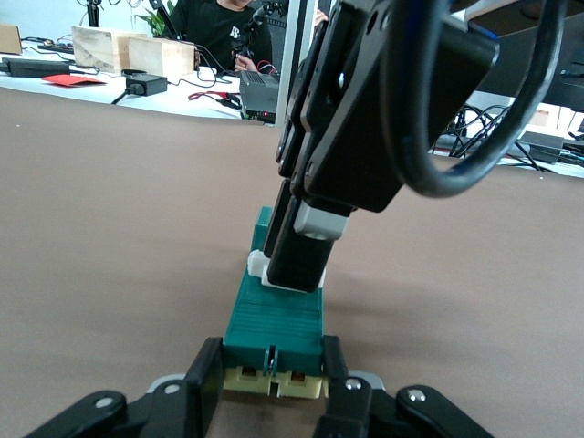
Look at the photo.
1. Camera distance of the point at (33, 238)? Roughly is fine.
9 in.
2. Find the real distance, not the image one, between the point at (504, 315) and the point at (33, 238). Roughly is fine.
12 in.
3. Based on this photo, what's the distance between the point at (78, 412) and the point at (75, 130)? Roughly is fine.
17 in.
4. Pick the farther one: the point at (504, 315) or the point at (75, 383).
The point at (504, 315).
